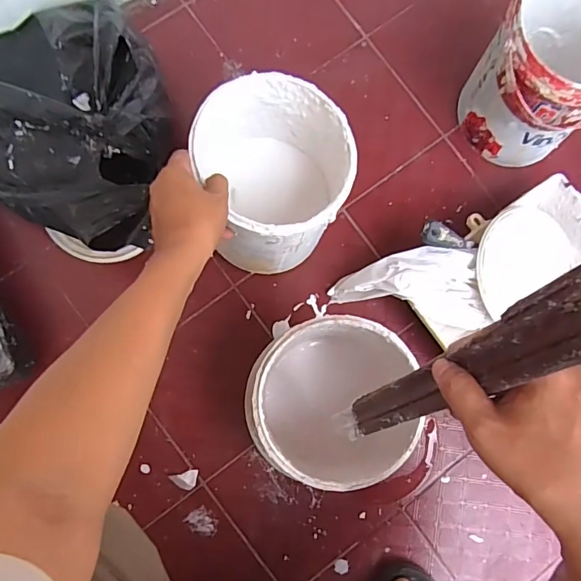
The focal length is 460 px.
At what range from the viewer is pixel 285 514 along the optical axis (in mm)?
625

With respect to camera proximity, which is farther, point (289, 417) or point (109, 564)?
point (289, 417)

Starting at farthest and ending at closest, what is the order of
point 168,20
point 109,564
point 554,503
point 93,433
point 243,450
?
point 168,20, point 243,450, point 109,564, point 93,433, point 554,503

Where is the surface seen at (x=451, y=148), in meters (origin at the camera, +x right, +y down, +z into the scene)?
(0.256, -0.219, 0.759)

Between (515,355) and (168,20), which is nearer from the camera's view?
(515,355)

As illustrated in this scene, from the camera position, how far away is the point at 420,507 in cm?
63.1

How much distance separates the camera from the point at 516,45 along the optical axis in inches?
23.31

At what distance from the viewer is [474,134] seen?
0.742 metres

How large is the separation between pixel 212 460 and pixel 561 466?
1.670 feet

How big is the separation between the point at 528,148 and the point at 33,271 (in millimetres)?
749

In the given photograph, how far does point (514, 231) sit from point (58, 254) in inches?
25.26

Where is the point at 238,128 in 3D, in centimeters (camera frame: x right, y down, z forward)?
(-6.4, -19.8, 62.5)

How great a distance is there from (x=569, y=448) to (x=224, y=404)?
1.638 feet

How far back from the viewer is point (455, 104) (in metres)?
0.770

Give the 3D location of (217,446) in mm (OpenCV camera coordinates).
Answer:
(-104, 227, 649)

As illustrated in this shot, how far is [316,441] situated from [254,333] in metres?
0.181

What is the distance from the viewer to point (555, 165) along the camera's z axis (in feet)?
2.452

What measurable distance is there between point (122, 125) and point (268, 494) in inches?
19.39

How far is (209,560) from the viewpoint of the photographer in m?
0.612

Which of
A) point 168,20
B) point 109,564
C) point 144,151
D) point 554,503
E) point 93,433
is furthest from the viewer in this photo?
point 168,20

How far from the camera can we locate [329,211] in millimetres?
527

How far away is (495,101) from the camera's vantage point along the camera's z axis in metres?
0.671

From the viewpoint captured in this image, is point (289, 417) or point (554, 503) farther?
point (289, 417)
